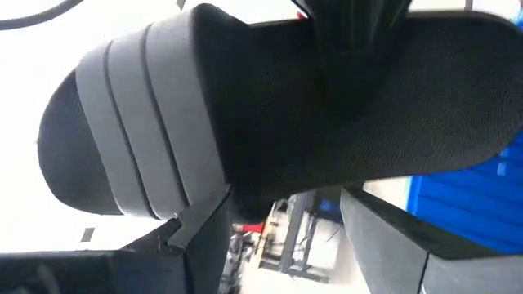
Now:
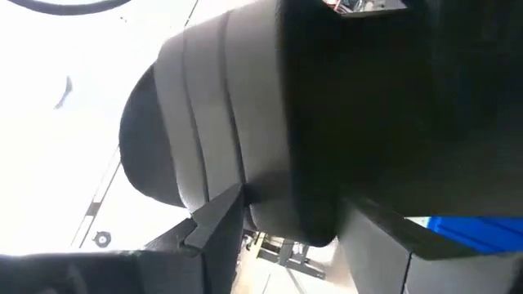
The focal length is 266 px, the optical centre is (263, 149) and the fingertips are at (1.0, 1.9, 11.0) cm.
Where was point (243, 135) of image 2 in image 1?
[178, 151]
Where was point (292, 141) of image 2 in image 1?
[222, 156]
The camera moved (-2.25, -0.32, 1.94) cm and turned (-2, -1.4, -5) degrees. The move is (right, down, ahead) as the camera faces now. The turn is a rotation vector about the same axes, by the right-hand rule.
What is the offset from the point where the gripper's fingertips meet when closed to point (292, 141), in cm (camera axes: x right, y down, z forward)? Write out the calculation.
In image 1: (222, 156)
Lens distortion: small
Without the rotation = (222, 156) rotated by (2, 1.4, 5) degrees = (229, 143)
Disparity in x = 229 - 292 = -63 px
Pixels from centre = 229 - 263 = -34 px
Depth = (focal length * move right - pixels from centre * move ahead) / disparity = (266 * (-2.25) - (-34) * 1.94) / (-63) = (-598.5 - (-65.96)) / (-63) = -532.54 / (-63) = 8.5 cm
Right of the camera = (x - centre x) * depth / focal length = (292 - 263) * 8.5 / 266 = 0.9 cm
Down from the camera = (y - centre y) * depth / focal length = (141 - 149) * 8.5 / 266 = -0.3 cm
From the fingertips = (right, down, depth) - fingertips = (0.9, -0.3, 8.5) - (1.0, 1.9, 11.0) = (-0.1, -2.2, -2.5) cm
Between the fingers? no
